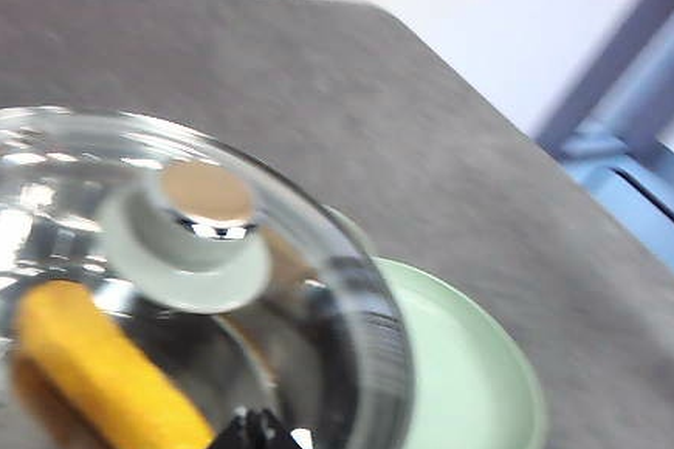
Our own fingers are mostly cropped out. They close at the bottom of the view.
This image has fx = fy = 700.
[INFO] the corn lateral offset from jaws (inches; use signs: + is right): -2.3
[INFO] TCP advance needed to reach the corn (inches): 5.7
